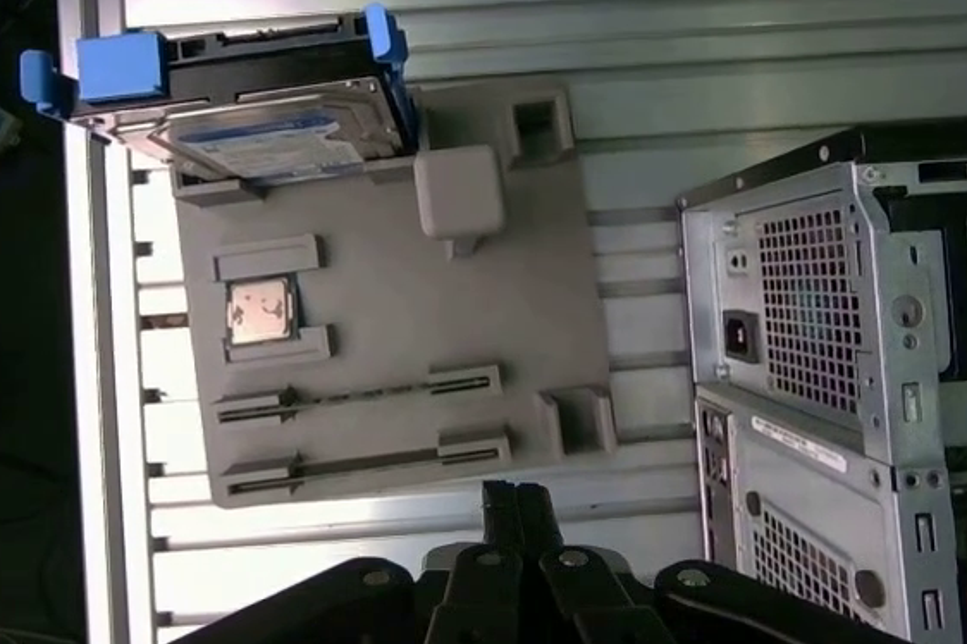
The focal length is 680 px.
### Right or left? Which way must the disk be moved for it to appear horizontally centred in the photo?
right

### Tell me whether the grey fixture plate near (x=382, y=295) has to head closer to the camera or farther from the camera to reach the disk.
closer

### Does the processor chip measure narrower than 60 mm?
yes

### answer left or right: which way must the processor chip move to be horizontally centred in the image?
right

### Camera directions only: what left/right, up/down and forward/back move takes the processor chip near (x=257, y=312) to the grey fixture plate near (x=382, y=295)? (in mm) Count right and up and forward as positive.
(64, 8, 11)

